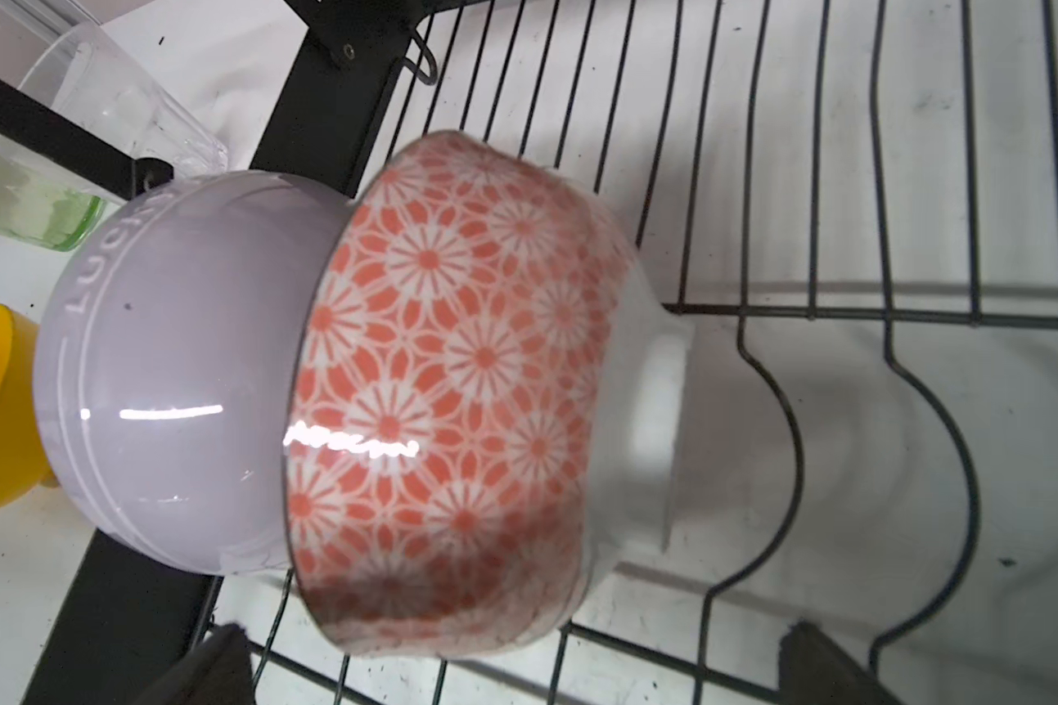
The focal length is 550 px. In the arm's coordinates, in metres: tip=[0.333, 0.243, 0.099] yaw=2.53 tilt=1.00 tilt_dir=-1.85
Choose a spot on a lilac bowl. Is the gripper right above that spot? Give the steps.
Lilac bowl: pixel (168, 379)
Going straight down, the gripper lands at: (542, 647)
Offset right in the picture ≈ -0.072 m
Offset up in the picture ≈ 0.050 m
Picture right, in the arm's axes = (cos(yaw), sin(yaw)) = (cos(2.53), sin(2.53)) = (-0.819, 0.574)
Picture up, in the arm's axes = (-sin(yaw), cos(yaw)) = (-0.574, -0.819)
Move = offset right * picture right + offset up * picture up = -0.072 * (-0.819, 0.574) + 0.050 * (-0.574, -0.819) = (0.030, -0.082) m
New position = tip + move = (0.333, 0.243) + (0.030, -0.082) = (0.363, 0.161) m
Length of the move = sqrt(0.030^2 + (-0.082)^2) = 0.087 m
Lined up (within 0.02 m)? 0.087 >= 0.02, so no
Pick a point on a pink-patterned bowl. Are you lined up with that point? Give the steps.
Pink-patterned bowl: pixel (456, 397)
Going straight down, the gripper lands at: (542, 647)
Offset right in the picture ≈ 0.003 m
Offset up in the picture ≈ 0.034 m
Picture right, in the arm's axes = (cos(yaw), sin(yaw)) = (cos(2.53), sin(2.53)) = (-0.819, 0.574)
Picture up, in the arm's axes = (-sin(yaw), cos(yaw)) = (-0.574, -0.819)
Move = offset right * picture right + offset up * picture up = 0.003 * (-0.819, 0.574) + 0.034 * (-0.574, -0.819) = (-0.022, -0.026) m
New position = tip + move = (0.333, 0.243) + (-0.022, -0.026) = (0.311, 0.217) m
Length of the move = sqrt((-0.022)^2 + (-0.026)^2) = 0.034 m
Lined up (within 0.02 m)? 0.034 >= 0.02, so no
